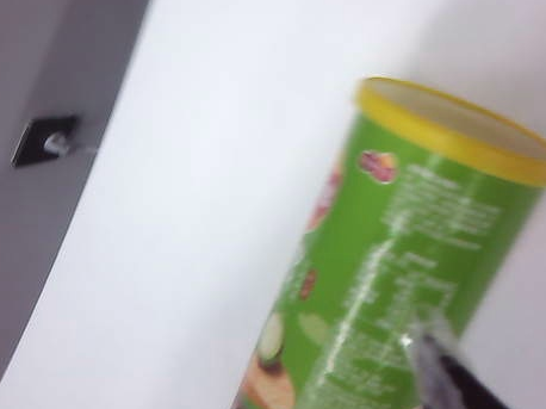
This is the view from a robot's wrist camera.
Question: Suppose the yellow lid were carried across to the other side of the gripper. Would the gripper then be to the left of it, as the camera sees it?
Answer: no

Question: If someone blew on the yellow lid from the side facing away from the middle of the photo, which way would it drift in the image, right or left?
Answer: left

